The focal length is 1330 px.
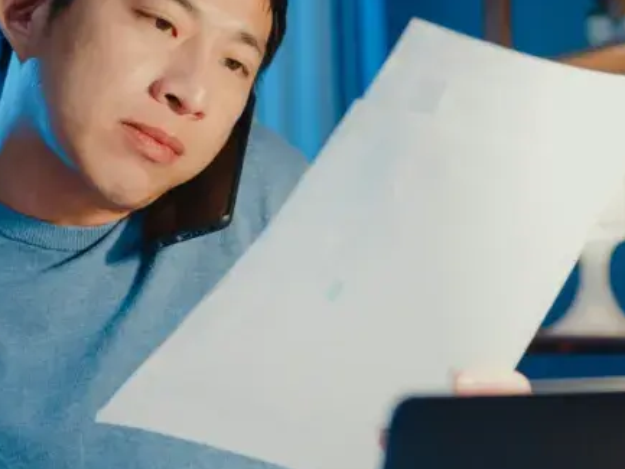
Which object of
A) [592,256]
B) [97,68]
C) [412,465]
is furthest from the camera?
[592,256]

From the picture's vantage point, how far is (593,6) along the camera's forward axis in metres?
2.26

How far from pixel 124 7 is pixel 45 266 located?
0.22m

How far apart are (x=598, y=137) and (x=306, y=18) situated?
207 centimetres

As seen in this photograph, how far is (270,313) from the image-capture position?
650 mm

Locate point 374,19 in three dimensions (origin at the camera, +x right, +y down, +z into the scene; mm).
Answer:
(128, -444, 2751)

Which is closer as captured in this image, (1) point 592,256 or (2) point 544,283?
(2) point 544,283

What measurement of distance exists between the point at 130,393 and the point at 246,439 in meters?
0.06

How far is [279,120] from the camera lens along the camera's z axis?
2686 millimetres

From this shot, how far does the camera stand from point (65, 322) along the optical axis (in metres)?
1.01

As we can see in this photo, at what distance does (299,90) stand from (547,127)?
2.04 meters

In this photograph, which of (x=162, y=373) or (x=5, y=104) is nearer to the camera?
(x=162, y=373)

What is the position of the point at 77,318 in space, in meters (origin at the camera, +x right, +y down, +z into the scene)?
(-0.18, 0.06, 1.02)

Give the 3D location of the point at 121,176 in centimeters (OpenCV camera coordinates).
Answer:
(-13, -4, 90)

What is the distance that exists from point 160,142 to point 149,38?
0.07 meters

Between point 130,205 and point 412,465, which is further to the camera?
point 130,205

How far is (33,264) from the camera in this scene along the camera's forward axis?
1.01 metres

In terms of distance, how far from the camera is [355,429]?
68 centimetres

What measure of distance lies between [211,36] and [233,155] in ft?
0.44

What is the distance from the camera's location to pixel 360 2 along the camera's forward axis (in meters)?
2.78

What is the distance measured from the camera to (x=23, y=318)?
1001 mm

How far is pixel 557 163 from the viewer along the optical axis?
69cm

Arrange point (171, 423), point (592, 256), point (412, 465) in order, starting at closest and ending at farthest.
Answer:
point (412, 465), point (171, 423), point (592, 256)
